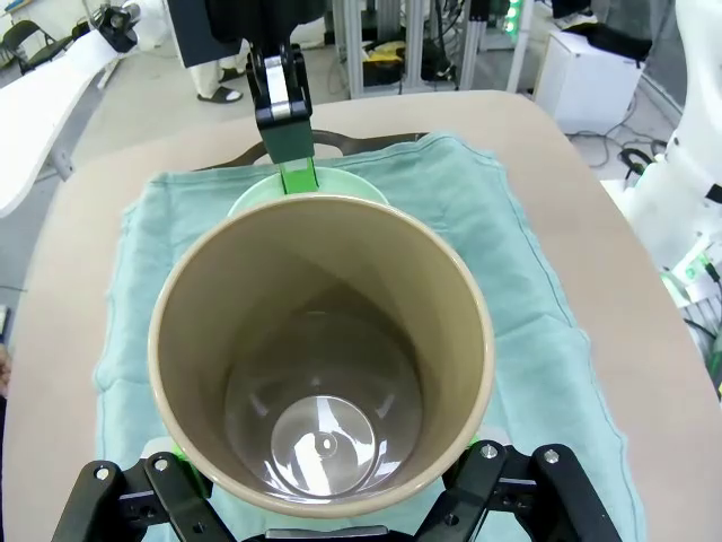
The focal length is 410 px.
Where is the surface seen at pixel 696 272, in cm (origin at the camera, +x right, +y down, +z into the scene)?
(48.1, -0.9, 42.8)

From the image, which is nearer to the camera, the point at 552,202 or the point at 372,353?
the point at 372,353

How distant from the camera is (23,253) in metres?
1.444

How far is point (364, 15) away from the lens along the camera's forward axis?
2041 mm

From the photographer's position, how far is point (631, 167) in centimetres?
166.0

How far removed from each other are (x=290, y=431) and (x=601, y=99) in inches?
84.44

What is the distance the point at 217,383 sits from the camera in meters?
0.139

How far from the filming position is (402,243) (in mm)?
127

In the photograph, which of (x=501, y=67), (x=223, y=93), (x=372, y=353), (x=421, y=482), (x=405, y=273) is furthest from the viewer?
(x=501, y=67)

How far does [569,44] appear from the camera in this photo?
1452 millimetres

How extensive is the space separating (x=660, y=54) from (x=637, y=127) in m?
1.149

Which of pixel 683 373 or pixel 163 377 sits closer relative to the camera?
pixel 163 377

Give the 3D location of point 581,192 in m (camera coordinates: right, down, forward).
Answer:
(0.230, -0.087, 0.362)

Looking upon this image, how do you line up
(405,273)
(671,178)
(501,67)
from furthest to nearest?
(501,67) → (671,178) → (405,273)

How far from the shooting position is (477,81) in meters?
2.129

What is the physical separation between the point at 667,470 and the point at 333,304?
273 millimetres

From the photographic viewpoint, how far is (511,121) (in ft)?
1.410

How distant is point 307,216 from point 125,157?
1.327ft

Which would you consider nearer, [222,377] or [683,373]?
[222,377]

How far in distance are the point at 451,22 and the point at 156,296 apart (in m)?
2.063

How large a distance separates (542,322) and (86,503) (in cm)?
26.3

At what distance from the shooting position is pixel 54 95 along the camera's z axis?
1.956 feet

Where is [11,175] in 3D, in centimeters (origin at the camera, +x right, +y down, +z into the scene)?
(-52.5, -16.0, 45.9)
